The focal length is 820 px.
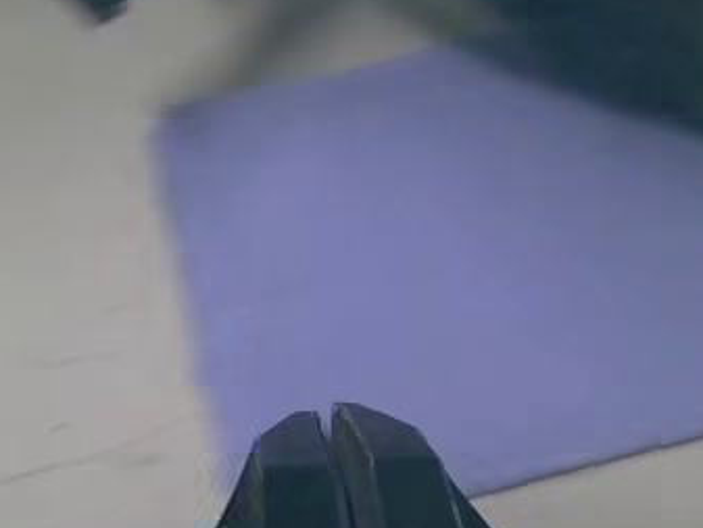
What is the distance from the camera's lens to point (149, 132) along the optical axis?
142mm

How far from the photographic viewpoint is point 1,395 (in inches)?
4.47

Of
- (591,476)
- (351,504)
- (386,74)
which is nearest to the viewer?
(351,504)

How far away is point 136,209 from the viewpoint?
0.433 feet

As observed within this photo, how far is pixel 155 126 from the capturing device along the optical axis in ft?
0.469

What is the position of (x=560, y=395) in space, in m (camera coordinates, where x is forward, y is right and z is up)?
(0.108, 0.027, -0.017)

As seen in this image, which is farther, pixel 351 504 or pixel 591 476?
pixel 591 476

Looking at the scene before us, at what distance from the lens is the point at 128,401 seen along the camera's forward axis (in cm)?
11.1

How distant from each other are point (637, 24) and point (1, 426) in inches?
4.29

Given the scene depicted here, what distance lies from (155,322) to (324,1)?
7.2 centimetres

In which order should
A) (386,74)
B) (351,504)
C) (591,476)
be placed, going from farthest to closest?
(386,74) → (591,476) → (351,504)

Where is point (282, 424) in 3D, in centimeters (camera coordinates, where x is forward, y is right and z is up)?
(9.9, -0.9, -2.0)

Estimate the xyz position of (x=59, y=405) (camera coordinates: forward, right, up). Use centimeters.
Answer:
(11.2, -4.2, -2.0)

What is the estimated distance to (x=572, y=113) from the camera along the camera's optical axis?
13.4 centimetres

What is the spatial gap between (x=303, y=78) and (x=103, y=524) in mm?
84

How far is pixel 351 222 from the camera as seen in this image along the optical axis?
126 millimetres

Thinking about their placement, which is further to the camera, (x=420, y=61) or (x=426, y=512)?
(x=420, y=61)

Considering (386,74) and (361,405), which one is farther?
(386,74)

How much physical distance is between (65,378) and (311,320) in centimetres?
3.7

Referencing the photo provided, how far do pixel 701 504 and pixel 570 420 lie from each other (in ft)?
0.058

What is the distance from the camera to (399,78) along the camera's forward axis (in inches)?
5.64

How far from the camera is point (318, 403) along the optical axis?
0.361 ft

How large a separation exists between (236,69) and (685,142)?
75mm
